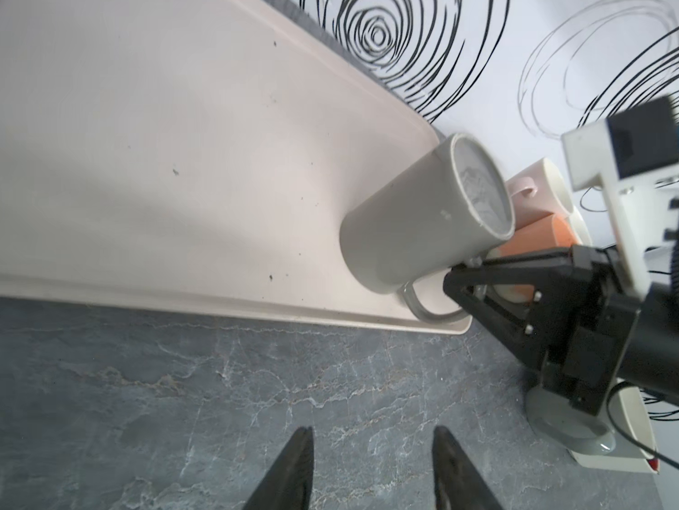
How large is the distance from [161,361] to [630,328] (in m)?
0.231

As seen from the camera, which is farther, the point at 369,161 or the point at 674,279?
the point at 369,161

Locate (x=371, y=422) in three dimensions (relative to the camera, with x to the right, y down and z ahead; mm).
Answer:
(25, 116, 221)

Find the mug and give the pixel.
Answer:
[407,223]

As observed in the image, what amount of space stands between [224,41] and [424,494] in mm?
372

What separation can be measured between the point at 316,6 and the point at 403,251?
0.333m

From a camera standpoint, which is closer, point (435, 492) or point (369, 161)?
point (435, 492)

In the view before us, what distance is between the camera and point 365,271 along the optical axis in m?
0.250

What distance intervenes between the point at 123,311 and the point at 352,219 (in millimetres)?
159

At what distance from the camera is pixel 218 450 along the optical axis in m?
0.167

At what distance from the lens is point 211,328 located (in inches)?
7.32

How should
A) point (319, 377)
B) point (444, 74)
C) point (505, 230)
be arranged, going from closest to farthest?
point (505, 230) → point (319, 377) → point (444, 74)

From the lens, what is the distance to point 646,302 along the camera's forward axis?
0.143m

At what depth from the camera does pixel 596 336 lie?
0.135m

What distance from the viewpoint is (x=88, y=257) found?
16.5 cm

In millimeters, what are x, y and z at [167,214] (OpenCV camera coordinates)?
(-99, -22, 193)

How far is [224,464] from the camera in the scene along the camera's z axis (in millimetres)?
166

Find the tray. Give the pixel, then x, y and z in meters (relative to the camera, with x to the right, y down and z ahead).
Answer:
(129, 153), at (-0.120, -0.055, 0.194)

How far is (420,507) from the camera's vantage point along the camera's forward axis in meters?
0.218
